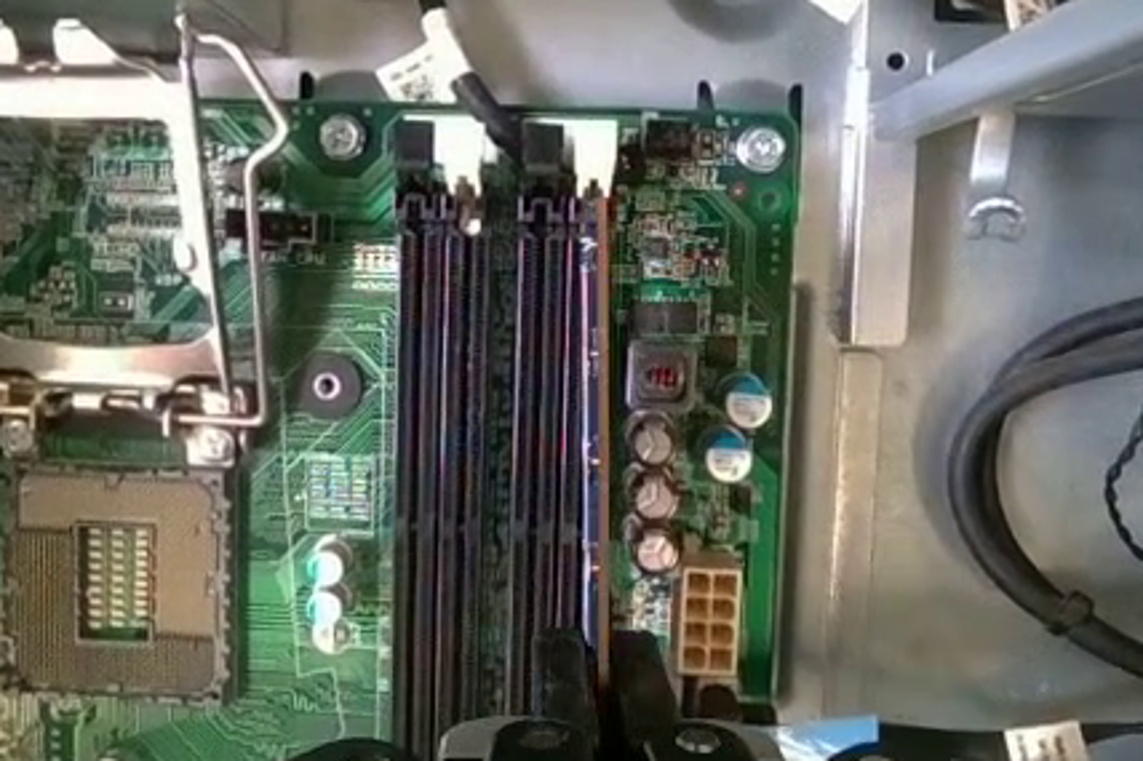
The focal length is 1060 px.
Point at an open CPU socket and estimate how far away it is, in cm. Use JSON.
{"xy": [110, 580], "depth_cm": 19.0}
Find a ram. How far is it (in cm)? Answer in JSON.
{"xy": [596, 460], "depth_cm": 17.4}
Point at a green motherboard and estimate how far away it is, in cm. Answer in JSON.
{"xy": [340, 489], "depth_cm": 18.9}
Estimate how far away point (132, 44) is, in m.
0.165
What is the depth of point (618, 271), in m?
0.182
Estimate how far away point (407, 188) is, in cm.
17.0
